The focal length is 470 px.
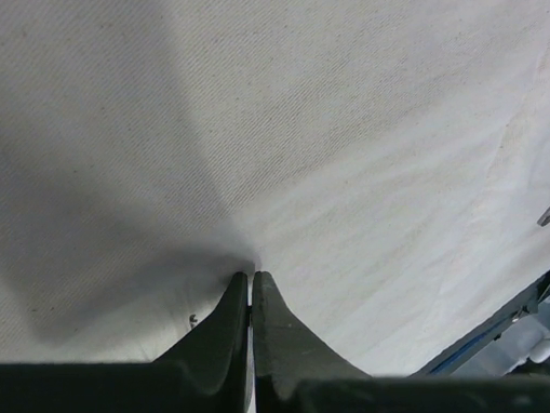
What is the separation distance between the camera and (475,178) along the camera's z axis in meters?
0.204

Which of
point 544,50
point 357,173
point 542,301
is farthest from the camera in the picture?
point 542,301

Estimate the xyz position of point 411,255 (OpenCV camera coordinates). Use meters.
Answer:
(0.062, 0.023, 0.216)

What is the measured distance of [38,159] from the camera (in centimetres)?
8.1

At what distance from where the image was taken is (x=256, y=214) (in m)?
0.129

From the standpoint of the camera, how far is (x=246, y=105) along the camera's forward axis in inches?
4.07

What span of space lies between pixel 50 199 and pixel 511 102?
163 millimetres

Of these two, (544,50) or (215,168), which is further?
(544,50)

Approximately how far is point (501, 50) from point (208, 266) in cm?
11.4

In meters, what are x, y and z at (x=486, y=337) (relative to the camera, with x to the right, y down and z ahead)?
(0.221, 0.137, 0.492)

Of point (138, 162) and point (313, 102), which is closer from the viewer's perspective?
point (138, 162)

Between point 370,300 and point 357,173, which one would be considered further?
point 370,300

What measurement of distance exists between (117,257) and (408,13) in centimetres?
9.1

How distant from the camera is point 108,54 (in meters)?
0.078

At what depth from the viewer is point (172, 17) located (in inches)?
3.17

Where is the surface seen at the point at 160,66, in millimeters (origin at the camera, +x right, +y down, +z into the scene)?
(-21, -25, 85)

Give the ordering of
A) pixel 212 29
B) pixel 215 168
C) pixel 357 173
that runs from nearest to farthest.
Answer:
1. pixel 212 29
2. pixel 215 168
3. pixel 357 173

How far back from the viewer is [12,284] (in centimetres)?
9.4

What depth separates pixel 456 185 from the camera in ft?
0.645

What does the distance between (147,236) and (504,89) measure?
0.439ft

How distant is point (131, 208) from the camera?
101mm

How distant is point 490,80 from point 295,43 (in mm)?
88

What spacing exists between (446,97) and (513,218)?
154 mm
